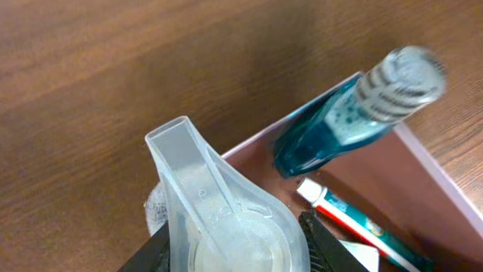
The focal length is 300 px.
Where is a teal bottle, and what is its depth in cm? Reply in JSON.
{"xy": [384, 95], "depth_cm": 14.8}
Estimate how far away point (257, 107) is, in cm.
32.2
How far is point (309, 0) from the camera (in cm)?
38.0
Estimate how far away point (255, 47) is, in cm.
34.7
